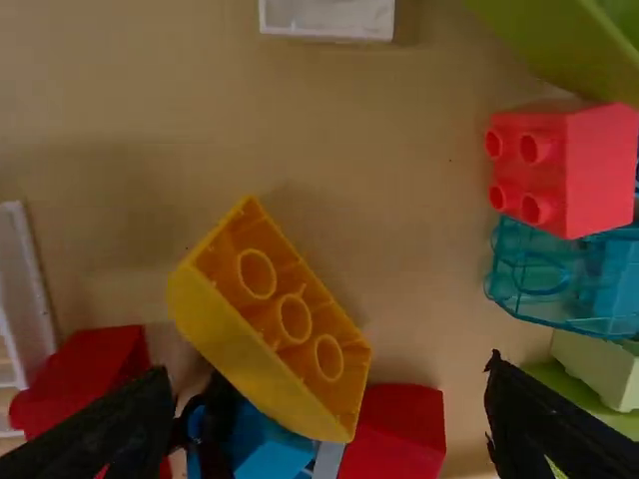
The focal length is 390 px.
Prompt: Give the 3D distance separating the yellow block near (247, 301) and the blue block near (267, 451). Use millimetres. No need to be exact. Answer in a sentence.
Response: Measured point to point, the yellow block near (247, 301) and the blue block near (267, 451) are 41mm apart.

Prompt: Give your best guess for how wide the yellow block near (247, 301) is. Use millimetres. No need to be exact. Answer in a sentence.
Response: Side to side, the width of the yellow block near (247, 301) is about 37mm.

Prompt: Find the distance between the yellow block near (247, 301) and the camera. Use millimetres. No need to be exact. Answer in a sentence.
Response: The yellow block near (247, 301) has a depth from the camera of 94mm.

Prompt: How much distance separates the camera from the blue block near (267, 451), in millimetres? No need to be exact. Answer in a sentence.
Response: The blue block near (267, 451) lies at roughly 101mm from the camera.

